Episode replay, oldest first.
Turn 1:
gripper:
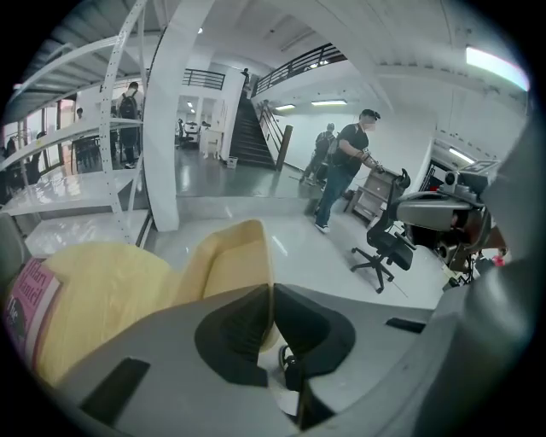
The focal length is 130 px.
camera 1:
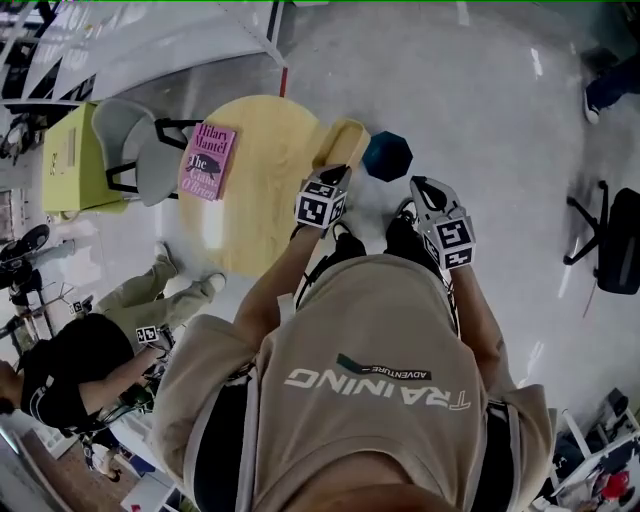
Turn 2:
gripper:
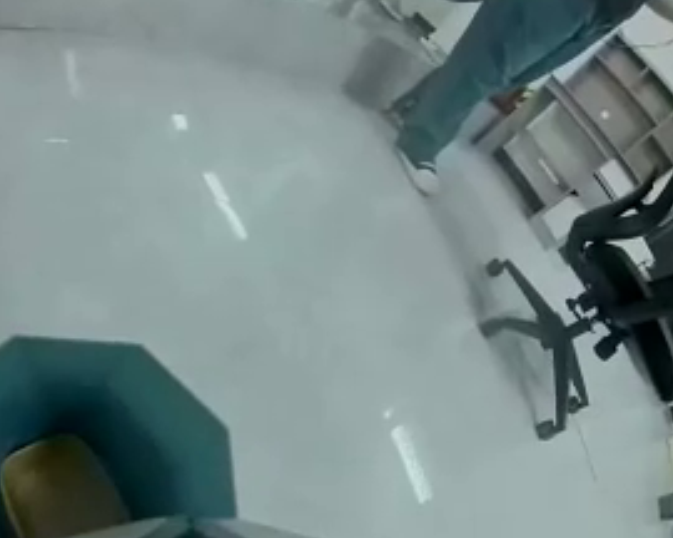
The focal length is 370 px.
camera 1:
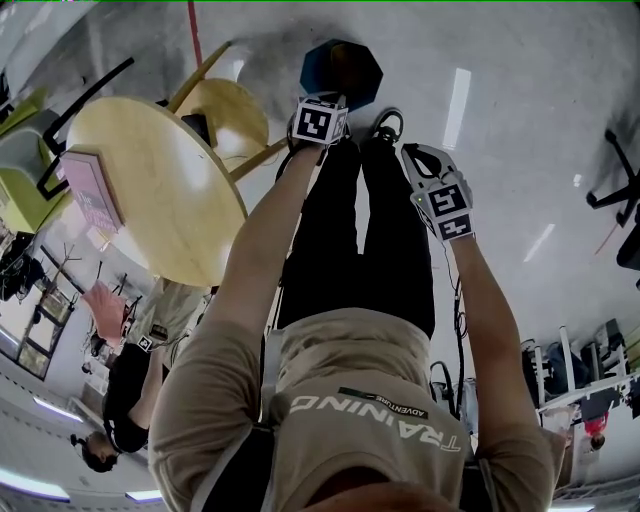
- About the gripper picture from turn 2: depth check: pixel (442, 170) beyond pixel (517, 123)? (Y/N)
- N.
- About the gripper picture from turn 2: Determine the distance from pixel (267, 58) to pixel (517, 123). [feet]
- 6.9 feet.
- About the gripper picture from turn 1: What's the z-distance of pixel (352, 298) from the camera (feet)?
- 3.2 feet.
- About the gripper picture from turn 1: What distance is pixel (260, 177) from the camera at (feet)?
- 8.1 feet.
